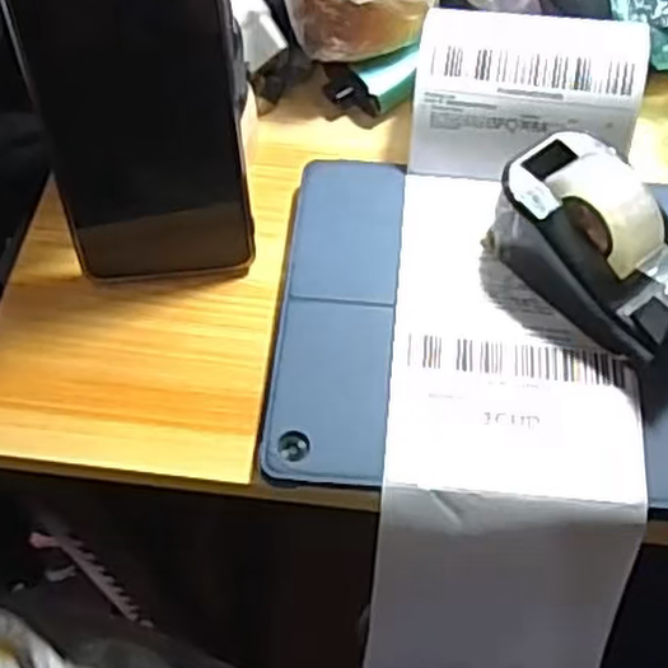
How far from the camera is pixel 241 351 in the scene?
0.403m

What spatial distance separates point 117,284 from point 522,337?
183 mm

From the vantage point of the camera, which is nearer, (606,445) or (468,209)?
(606,445)

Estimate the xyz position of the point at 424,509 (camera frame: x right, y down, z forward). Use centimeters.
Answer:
(3.5, 6.7, 35.5)

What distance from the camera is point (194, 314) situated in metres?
0.411

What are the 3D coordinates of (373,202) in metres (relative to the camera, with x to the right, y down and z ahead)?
(0.019, -0.062, 0.419)

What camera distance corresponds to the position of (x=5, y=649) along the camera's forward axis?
1.375 feet

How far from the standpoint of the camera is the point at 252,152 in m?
0.452

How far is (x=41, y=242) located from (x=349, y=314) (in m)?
0.152

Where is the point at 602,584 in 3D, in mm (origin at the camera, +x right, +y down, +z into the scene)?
(107, 99, 367)

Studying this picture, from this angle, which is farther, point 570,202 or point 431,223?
point 431,223

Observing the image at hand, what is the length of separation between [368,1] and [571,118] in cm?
11.2

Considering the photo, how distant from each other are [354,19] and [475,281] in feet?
0.469

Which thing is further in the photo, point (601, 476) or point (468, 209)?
point (468, 209)

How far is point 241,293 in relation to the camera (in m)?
0.417

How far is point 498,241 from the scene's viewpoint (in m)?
0.400

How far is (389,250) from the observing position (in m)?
0.405

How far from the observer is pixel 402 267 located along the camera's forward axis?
400mm

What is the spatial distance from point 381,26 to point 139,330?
7.42 inches

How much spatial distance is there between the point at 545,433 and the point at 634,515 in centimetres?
4.5

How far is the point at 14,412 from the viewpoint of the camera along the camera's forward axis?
38.5 cm
